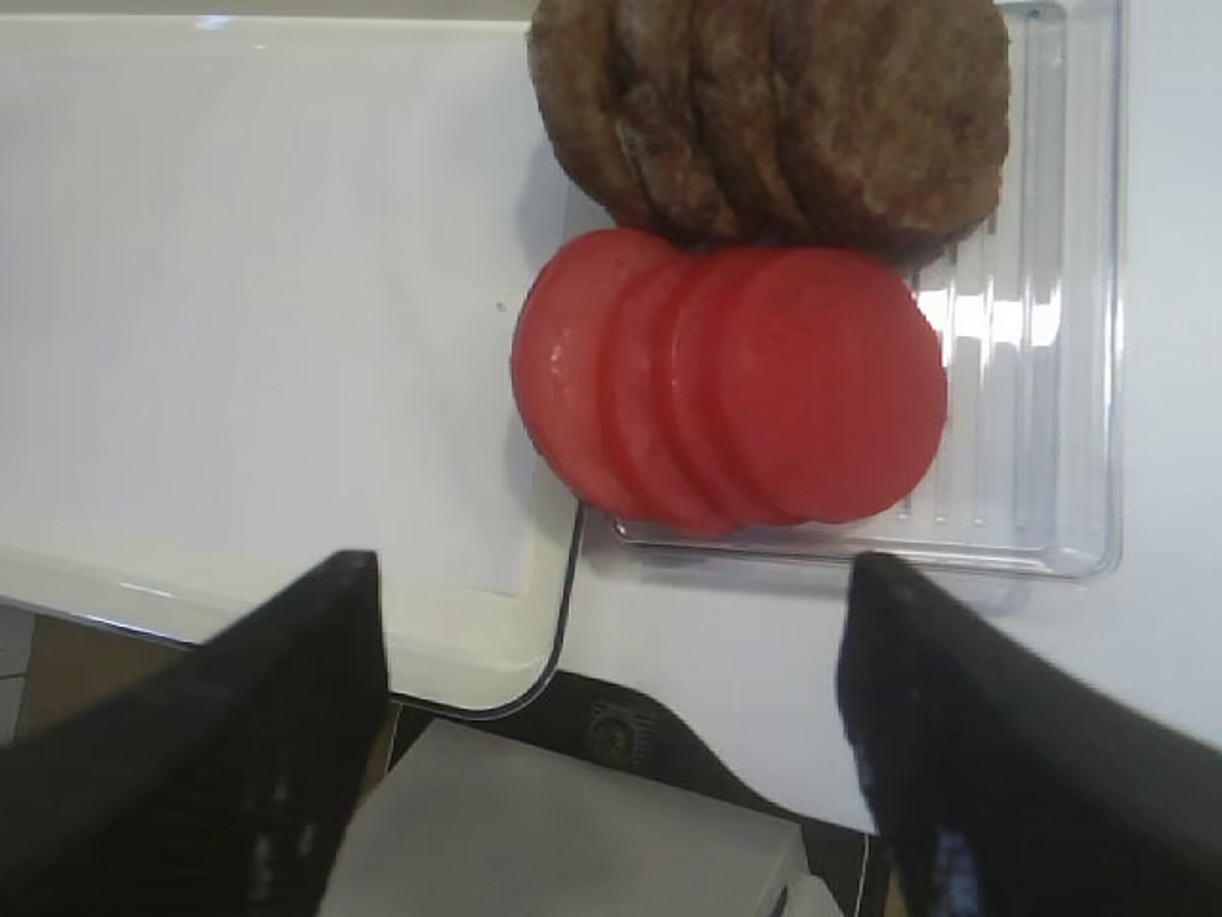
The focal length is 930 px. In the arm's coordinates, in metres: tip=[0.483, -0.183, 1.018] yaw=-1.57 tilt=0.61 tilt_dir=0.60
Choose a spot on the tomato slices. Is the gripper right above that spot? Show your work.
Tomato slices: pixel (736, 383)
Spot straight below the gripper: (826, 570)
Offset right in the picture: about -0.014 m
Offset up in the picture: about 0.052 m
Picture right, in the arm's axes = (cos(yaw), sin(yaw)) = (cos(-1.57), sin(-1.57)) = (0.001, -1.000)
Picture up, in the arm's axes = (-sin(yaw), cos(yaw)) = (1.000, 0.001)
Move = offset right * picture right + offset up * picture up = -0.014 * (0.001, -1.000) + 0.052 * (1.000, 0.001) = (0.052, 0.014) m
Goal = tip + move = (0.483, -0.183) + (0.052, 0.014) = (0.535, -0.169) m
Length of the move = sqrt(0.052^2 + 0.014^2) = 0.054 m
Lined up (within 0.02 m)? 0.054 >= 0.02, so no
